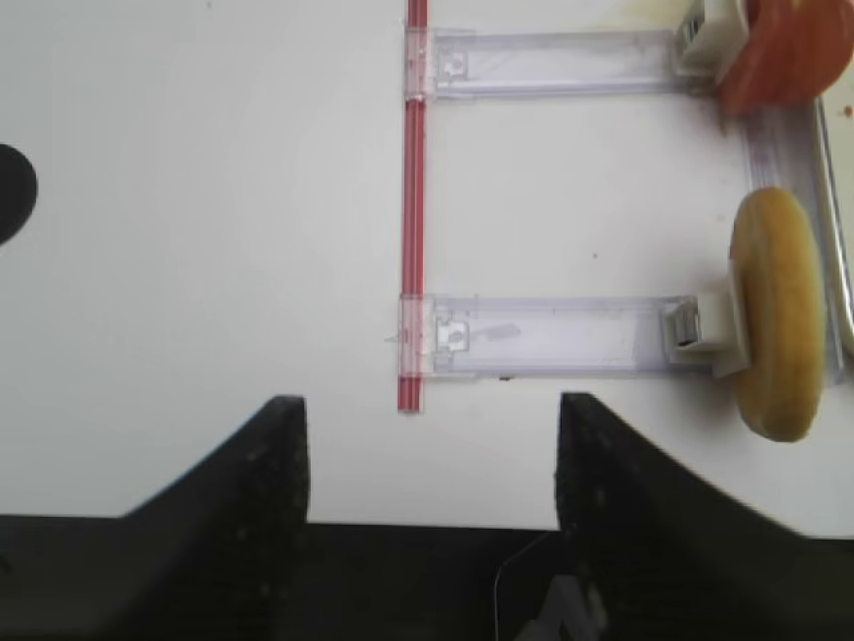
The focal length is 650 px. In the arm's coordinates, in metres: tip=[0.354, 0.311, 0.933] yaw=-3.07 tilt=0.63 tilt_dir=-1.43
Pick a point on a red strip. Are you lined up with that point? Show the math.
Red strip: pixel (410, 386)
Going straight down, the gripper lands at: (447, 449)
Error right in the picture ≈ -0.017 m
Error up in the picture ≈ 0.027 m
Picture right, in the arm's axes = (cos(yaw), sin(yaw)) = (cos(-3.07), sin(-3.07)) = (-0.997, -0.072)
Picture up, in the arm's axes = (-sin(yaw), cos(yaw)) = (0.072, -0.997)
Move = error right * picture right + error up * picture up = -0.017 * (-0.997, -0.072) + 0.027 * (0.072, -0.997) = (0.019, -0.026) m
Goal = tip + move = (0.354, 0.311) + (0.019, -0.026) = (0.373, 0.285) m
Distance to move = sqrt(0.019^2 + (-0.026)^2) = 0.032 m
Lined up (within 0.02 m)? 0.032 >= 0.02, so no
